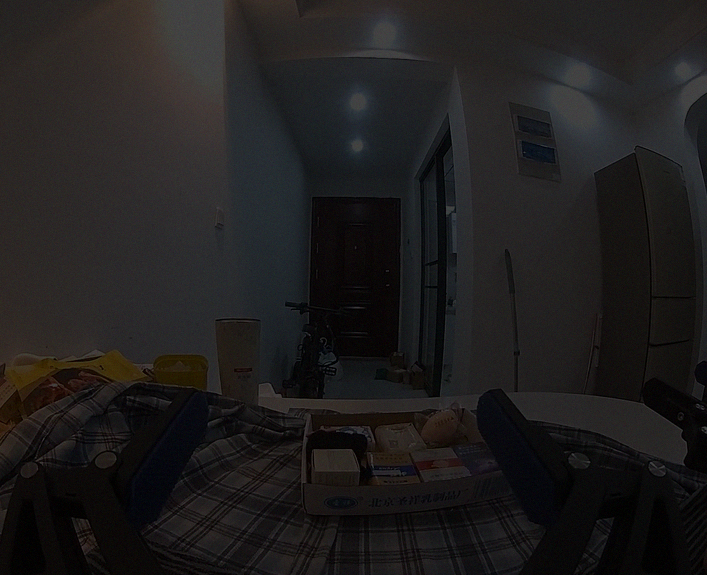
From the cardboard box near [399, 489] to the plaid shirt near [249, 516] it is 14.9 centimeters.
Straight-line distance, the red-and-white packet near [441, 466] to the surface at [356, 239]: 415.0 centimeters.
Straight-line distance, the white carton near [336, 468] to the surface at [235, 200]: 160.7 centimeters.
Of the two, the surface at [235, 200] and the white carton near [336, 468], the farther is the surface at [235, 200].
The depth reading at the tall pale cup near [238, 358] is 51.5 centimeters.
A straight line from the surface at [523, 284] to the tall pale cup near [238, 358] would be 159.1 centimeters long.
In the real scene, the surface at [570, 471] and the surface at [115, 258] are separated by 96.0 centimeters, point to point.
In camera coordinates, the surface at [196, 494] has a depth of 26.4 centimeters.
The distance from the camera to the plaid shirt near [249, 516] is 24.6 centimeters.
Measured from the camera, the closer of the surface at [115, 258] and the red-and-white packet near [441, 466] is the red-and-white packet near [441, 466].
